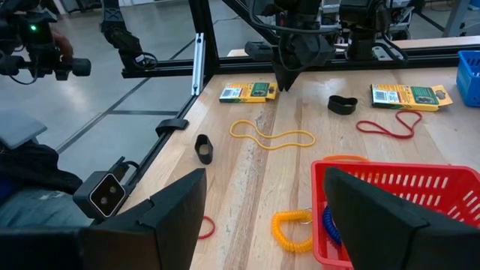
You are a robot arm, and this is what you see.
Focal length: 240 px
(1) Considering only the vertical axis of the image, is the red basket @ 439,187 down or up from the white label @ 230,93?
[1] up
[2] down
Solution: 2
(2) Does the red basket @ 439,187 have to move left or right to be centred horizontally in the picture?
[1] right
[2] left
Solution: 2
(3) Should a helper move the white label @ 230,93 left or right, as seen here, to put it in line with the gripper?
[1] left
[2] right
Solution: 2
